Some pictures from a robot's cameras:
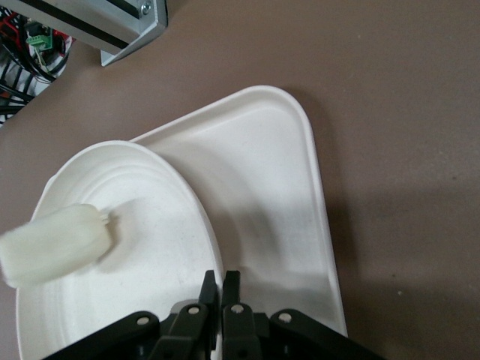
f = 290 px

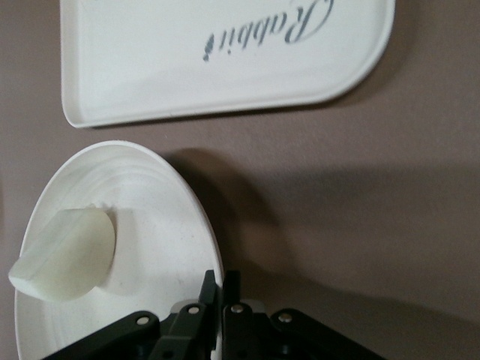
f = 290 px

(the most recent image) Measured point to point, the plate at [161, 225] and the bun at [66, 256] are sixty-six millimetres apart.
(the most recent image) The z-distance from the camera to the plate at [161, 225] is one hundred ninety-nine millimetres.
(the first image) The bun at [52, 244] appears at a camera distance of one hundred ninety-two millimetres.
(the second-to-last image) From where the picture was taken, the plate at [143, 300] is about two hundred five millimetres away.
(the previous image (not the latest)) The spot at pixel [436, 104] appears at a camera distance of one hundred twenty-three millimetres.
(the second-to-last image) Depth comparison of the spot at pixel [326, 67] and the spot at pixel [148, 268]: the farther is the spot at pixel [148, 268].
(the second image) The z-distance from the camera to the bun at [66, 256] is one hundred ninety-three millimetres.
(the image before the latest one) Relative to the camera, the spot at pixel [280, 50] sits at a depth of one hundred sixty-eight millimetres.
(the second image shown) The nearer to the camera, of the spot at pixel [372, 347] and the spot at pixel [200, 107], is the spot at pixel [372, 347].
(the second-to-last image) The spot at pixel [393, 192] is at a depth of one hundred thirty-one millimetres.
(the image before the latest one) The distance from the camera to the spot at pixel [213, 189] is one hundred seventy-nine millimetres.
